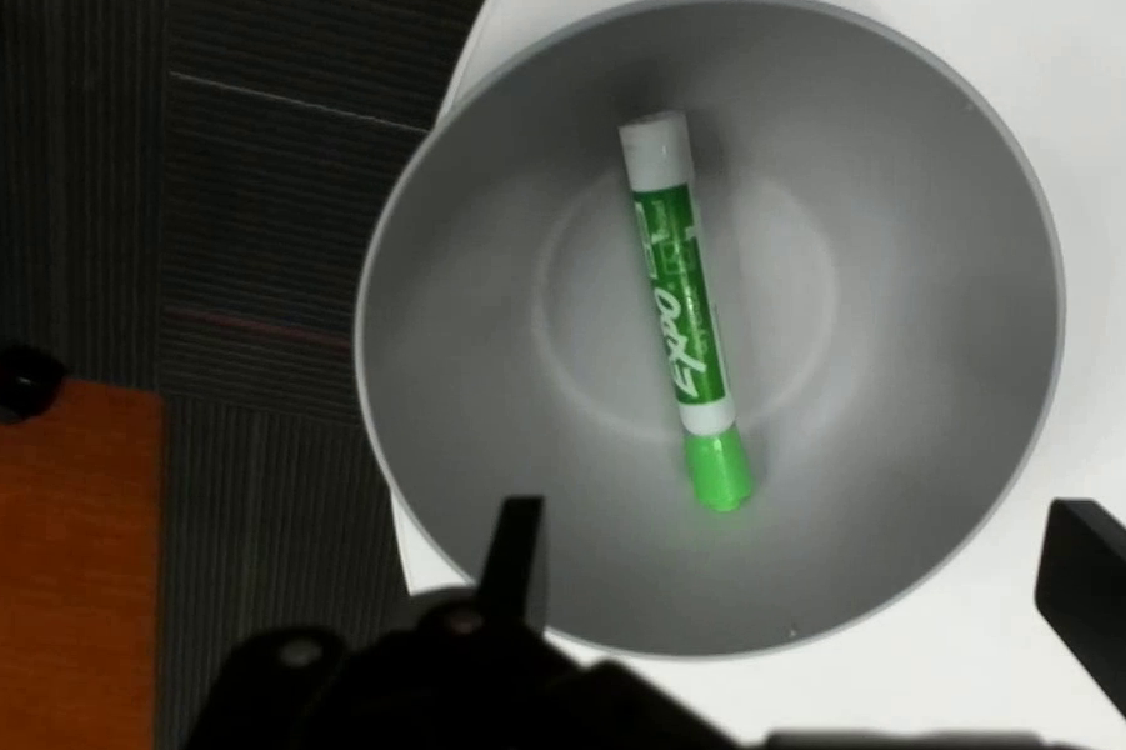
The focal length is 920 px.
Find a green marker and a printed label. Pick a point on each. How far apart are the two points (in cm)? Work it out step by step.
Green marker: at (657, 159), depth ≈ 24.3 cm
Printed label: at (664, 209), depth ≈ 24.8 cm
Offset across the image ≈ 1.2 cm
Depth offset = 24.8 - 24.3 = 0.5 cm
Distance = √(offset across the image² + depth offset²) = √(1.2² + 0.5²) = 1.3 cm
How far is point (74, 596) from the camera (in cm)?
117.1
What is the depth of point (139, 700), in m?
1.245
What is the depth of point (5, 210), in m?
0.968
